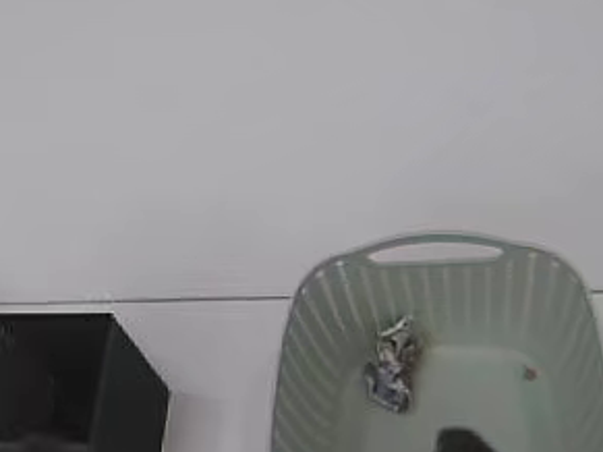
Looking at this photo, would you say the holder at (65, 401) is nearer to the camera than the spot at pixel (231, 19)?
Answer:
Yes
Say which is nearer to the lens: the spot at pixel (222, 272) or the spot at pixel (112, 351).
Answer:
Between the spot at pixel (112, 351) and the spot at pixel (222, 272), the nearer to the camera turns out to be the spot at pixel (112, 351).
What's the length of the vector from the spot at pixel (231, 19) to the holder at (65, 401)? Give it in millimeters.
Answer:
The straight-line distance between the spot at pixel (231, 19) and the holder at (65, 401) is 310 millimeters.
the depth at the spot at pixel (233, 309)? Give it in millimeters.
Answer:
From where the picture was taken, the spot at pixel (233, 309) is about 631 millimeters away.
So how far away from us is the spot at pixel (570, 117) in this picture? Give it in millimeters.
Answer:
Relative to the camera, the spot at pixel (570, 117) sits at a depth of 656 millimeters.
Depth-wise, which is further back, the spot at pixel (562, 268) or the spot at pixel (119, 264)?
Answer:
Comparing how far the spot at pixel (562, 268) and the spot at pixel (119, 264) are from the camera, the farther is the spot at pixel (119, 264).
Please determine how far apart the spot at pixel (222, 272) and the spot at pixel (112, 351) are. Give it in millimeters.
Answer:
As the crow flies, the spot at pixel (222, 272) to the spot at pixel (112, 351) is 141 millimeters.
